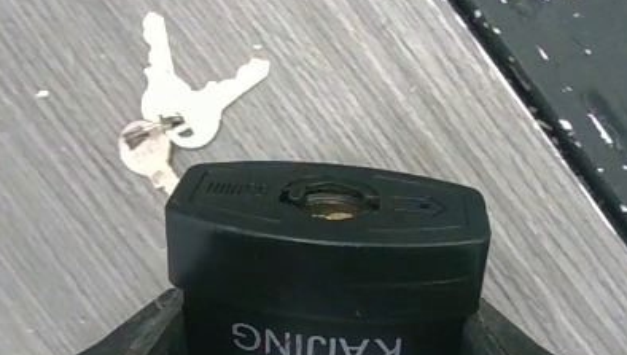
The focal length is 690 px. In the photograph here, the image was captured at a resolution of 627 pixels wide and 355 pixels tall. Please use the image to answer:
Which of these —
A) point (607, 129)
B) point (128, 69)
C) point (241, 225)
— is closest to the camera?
point (241, 225)

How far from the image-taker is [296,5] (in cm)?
23.0

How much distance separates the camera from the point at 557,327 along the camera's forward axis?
8.71 inches

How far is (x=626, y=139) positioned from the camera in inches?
8.51

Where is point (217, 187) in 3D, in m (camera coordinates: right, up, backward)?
(-0.017, -0.002, -0.124)

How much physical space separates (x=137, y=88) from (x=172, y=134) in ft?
0.07

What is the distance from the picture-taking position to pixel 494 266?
0.22 metres

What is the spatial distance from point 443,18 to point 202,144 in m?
0.09

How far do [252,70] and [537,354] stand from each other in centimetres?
15.3

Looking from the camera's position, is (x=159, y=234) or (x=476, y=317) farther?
(x=159, y=234)

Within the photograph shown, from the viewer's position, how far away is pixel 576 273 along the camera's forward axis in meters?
0.22

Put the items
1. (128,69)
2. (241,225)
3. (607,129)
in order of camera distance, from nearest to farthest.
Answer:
1. (241,225)
2. (607,129)
3. (128,69)

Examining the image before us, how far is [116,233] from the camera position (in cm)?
24.2

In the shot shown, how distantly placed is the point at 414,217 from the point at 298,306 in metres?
0.03

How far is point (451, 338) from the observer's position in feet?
0.40

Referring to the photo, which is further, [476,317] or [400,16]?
[400,16]

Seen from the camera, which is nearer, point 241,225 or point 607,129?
point 241,225

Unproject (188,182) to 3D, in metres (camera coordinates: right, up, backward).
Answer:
(-0.022, -0.001, -0.125)

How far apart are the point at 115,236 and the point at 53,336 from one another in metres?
0.04

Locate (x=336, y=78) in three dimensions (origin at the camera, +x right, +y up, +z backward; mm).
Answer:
(8, 32, -229)

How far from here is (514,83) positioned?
225 mm

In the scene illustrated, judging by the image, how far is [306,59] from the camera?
0.756ft
